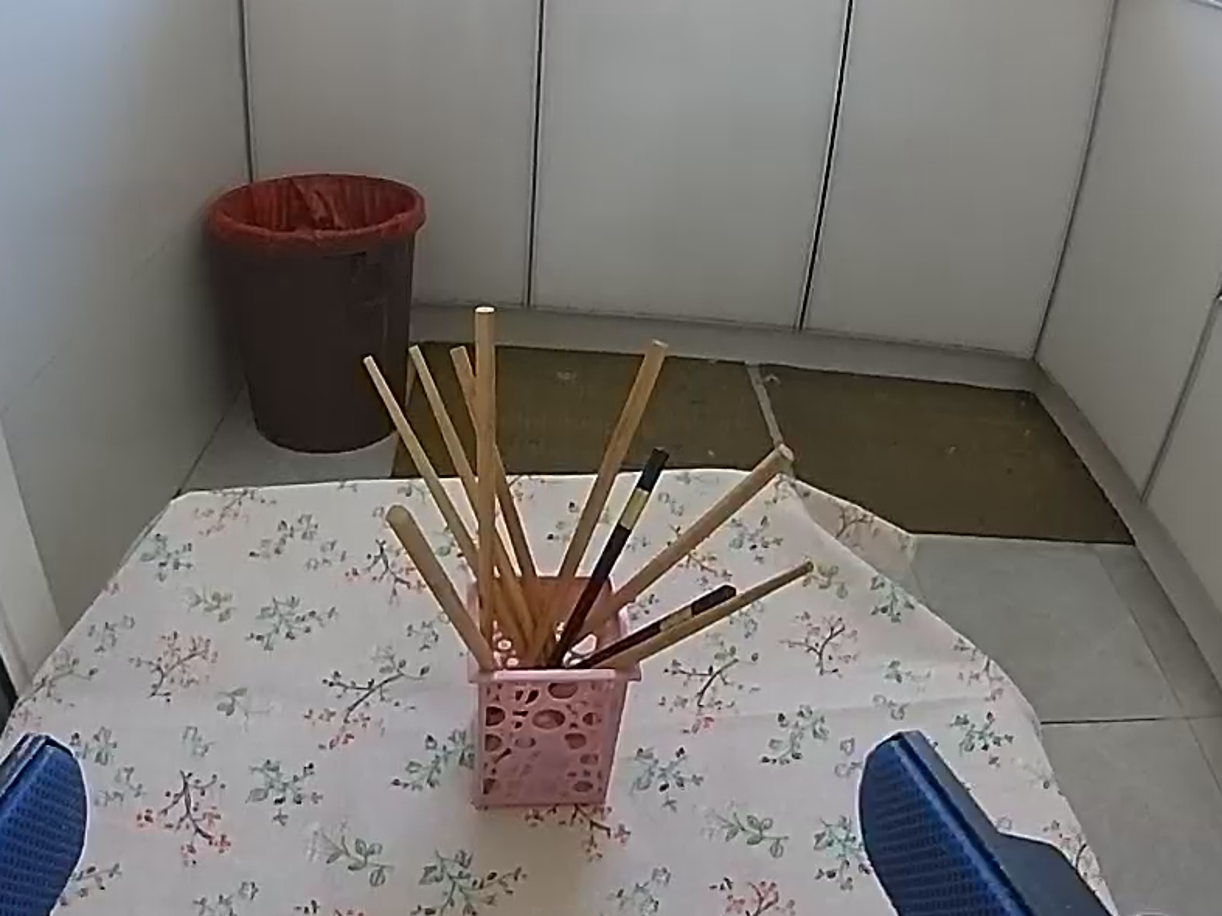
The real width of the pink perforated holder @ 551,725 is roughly 0.07 meters.
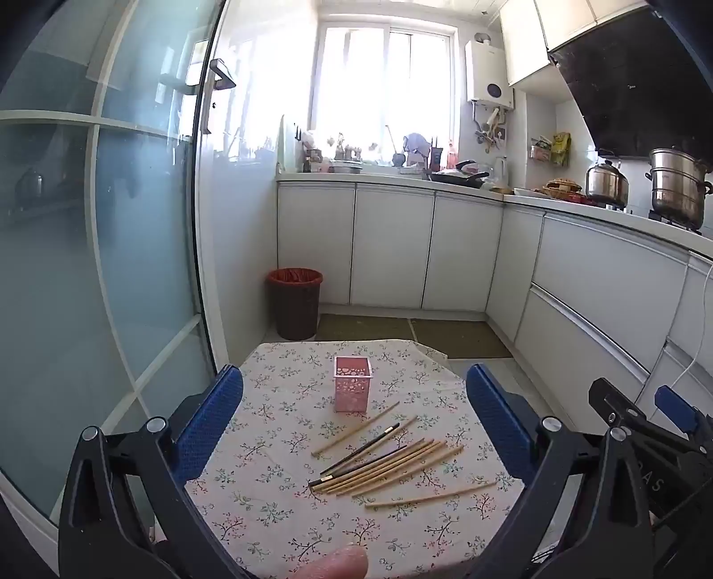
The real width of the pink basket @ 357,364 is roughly 0.07 meters.
